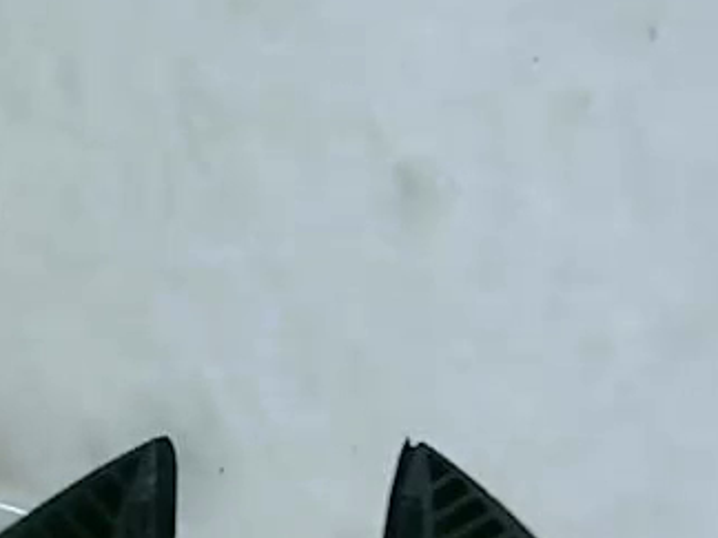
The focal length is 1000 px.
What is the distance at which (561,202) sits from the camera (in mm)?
198

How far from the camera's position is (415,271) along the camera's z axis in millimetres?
191

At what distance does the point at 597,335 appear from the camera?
7.52 inches

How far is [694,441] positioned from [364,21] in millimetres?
102

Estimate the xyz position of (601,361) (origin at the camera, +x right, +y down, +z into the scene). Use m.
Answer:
(0.044, 0.017, 0.190)

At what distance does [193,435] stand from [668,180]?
0.10m

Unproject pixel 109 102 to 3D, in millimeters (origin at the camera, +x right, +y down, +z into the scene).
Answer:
(-49, -33, 196)

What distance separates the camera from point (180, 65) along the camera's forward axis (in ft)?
0.65

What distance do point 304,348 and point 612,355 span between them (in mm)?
57

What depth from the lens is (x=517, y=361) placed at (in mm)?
188

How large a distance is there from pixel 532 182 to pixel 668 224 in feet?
0.09

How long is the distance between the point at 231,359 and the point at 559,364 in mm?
60

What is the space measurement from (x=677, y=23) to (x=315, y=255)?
0.279 feet

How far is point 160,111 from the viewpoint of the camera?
19.6 cm

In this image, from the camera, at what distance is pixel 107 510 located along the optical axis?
0.12m

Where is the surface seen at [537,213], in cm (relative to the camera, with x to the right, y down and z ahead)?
(3.3, -1.0, 19.7)

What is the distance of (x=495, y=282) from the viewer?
19.2 centimetres

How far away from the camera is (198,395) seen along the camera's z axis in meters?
0.18
